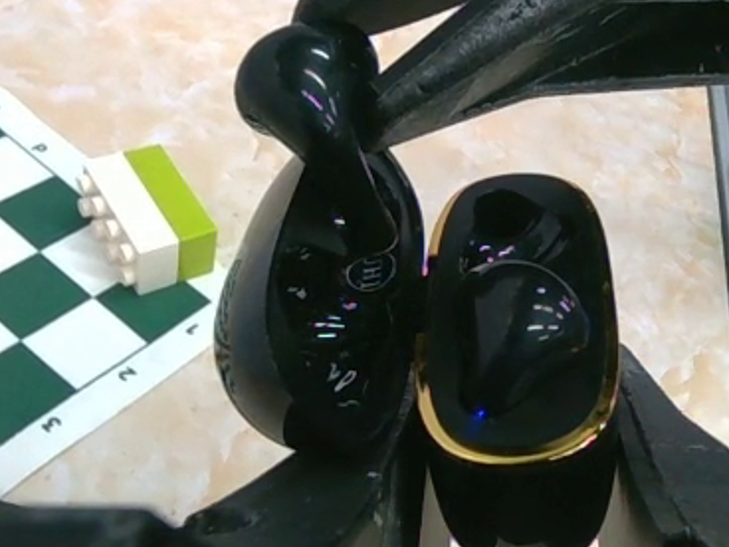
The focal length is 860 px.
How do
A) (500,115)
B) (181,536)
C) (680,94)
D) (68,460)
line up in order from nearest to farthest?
(181,536), (68,460), (500,115), (680,94)

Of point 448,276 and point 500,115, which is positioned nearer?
point 448,276

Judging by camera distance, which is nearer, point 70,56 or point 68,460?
point 68,460

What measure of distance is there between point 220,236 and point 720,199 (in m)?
0.35

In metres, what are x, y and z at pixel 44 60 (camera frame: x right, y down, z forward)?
(-0.182, -0.124, 0.535)

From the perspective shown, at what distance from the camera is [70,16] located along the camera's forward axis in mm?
564

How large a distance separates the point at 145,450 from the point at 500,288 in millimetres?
321

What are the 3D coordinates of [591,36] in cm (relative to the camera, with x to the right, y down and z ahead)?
(3.3, -3.4, 12.0)

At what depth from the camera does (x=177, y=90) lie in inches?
21.29

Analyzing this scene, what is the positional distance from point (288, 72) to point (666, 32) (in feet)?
0.21

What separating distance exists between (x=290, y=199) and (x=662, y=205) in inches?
20.13

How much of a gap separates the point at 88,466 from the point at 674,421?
32.1 centimetres

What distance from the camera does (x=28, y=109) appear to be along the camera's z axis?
1.652 ft

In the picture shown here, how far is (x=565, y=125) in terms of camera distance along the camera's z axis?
1.961 feet

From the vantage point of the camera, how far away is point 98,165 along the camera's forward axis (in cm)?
44.3

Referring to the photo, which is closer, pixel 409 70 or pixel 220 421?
pixel 409 70

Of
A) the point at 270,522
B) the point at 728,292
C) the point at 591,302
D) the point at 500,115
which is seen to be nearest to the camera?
the point at 270,522

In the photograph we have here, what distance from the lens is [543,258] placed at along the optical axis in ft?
0.35

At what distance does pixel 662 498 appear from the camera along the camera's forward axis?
0.258 ft

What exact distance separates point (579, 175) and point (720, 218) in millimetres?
106

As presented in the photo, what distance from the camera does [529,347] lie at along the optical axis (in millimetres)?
90

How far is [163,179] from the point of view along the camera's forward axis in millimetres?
445

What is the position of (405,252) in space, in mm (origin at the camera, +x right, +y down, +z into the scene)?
(5, -3, 104)
